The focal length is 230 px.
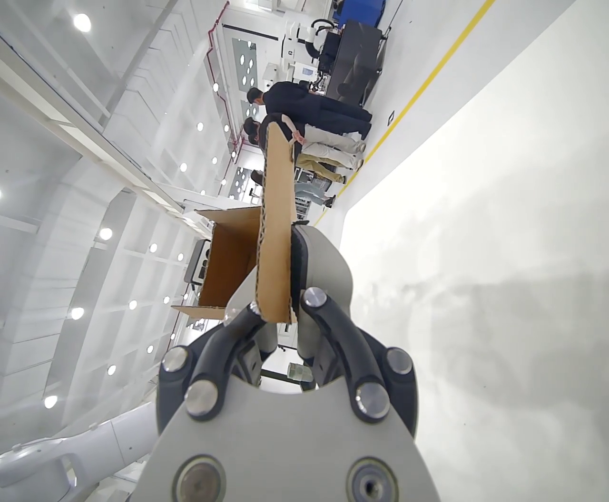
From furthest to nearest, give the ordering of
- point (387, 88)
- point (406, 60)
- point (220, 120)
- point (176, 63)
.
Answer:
point (220, 120) > point (176, 63) > point (387, 88) > point (406, 60)

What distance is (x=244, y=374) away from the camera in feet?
0.26

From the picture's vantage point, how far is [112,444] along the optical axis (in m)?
0.38

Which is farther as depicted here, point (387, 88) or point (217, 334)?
point (387, 88)

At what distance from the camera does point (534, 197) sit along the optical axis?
6.78 inches

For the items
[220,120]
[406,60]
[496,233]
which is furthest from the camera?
[220,120]

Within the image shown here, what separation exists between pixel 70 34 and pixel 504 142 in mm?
4635

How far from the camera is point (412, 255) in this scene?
0.34m

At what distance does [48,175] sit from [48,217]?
59.5 centimetres

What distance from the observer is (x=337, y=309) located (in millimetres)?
82

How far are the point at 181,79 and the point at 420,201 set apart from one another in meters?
5.61

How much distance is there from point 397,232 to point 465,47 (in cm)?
172.1

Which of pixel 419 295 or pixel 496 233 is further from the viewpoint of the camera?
pixel 419 295

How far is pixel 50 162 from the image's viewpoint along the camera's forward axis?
298.5 centimetres

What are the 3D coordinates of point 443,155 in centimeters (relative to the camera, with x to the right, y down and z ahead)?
(21.4, -13.1, 31.3)

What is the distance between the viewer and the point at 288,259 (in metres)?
0.11

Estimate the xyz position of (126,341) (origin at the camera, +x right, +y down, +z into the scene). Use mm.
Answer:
(-3678, 2075, 4855)

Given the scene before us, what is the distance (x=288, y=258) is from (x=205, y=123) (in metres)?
6.82

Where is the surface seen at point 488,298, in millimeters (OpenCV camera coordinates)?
(179, 48, 197)

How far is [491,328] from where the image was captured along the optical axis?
0.19m

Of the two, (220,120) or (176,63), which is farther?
(220,120)

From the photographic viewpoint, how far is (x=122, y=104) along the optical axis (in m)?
3.41

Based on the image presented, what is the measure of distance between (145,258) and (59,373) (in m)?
2.44
